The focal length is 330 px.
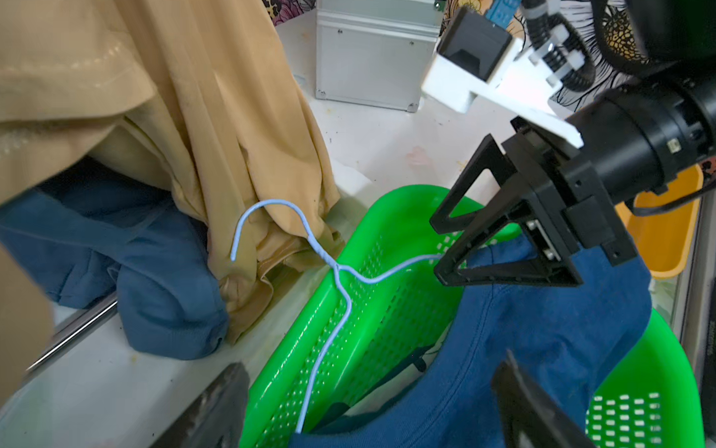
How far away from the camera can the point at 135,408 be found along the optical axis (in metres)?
0.288

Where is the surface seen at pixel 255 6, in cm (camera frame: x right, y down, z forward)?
(-8.7, -17.5, 27.7)

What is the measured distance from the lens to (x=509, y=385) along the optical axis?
0.292 ft

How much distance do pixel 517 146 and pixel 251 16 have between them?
9.30 inches

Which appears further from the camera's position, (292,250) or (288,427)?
(292,250)

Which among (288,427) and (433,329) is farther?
(433,329)

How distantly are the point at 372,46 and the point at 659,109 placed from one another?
0.338m

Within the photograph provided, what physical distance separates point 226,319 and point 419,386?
0.180 m

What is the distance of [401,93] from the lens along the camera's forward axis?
0.477 metres

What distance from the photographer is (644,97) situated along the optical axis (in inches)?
6.46

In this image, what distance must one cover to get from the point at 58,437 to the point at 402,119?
47.2 centimetres

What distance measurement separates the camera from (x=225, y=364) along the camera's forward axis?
309 millimetres

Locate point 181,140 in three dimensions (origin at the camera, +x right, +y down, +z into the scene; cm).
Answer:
(-9.5, -4.3, 18.2)

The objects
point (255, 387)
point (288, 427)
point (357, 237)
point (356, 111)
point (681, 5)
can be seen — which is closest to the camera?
point (681, 5)

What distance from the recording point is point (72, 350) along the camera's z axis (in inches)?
12.00

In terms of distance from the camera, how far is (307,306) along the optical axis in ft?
0.789

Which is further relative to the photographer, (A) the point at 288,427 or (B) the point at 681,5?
(A) the point at 288,427

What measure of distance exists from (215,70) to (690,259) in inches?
23.38

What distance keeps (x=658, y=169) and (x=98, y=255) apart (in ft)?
1.431

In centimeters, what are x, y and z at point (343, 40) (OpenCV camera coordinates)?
(-1.9, -22.5, 42.0)

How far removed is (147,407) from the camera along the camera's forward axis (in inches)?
11.39

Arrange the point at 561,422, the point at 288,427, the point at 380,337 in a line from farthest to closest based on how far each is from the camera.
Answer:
the point at 380,337 > the point at 288,427 > the point at 561,422

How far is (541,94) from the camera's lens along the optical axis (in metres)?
0.182
